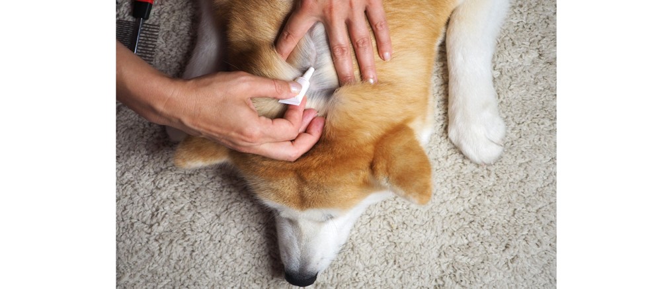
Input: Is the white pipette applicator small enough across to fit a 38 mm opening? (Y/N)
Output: Y
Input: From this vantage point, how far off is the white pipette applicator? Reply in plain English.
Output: The depth is 590 mm.
